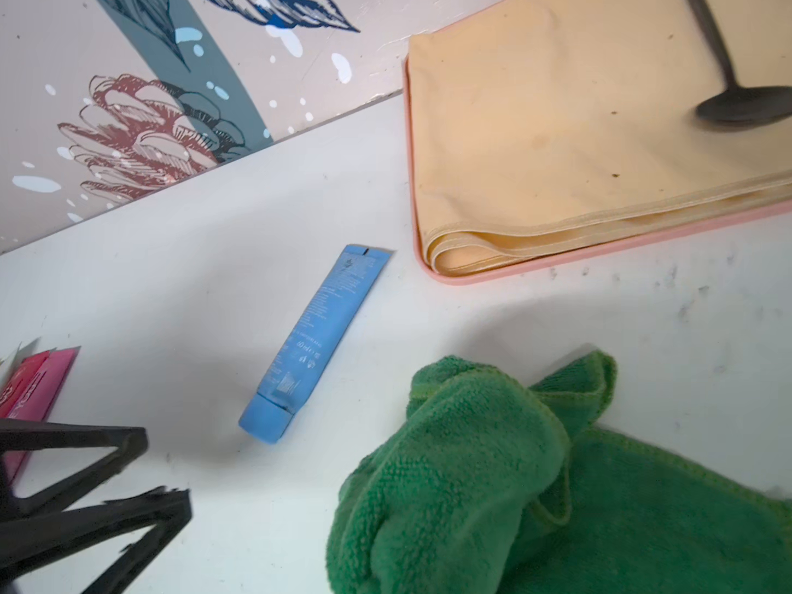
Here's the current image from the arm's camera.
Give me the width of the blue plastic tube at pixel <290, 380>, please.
32 millimeters

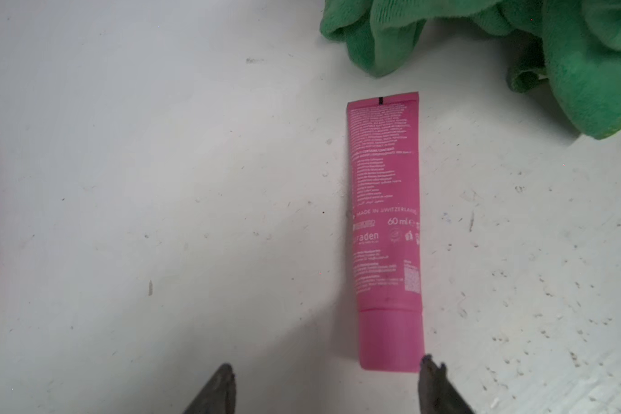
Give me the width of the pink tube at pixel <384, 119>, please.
34 millimeters

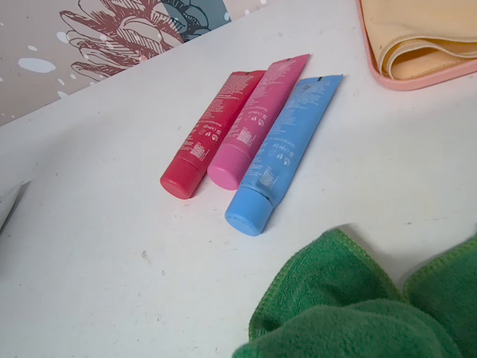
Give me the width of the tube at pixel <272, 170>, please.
30 millimeters

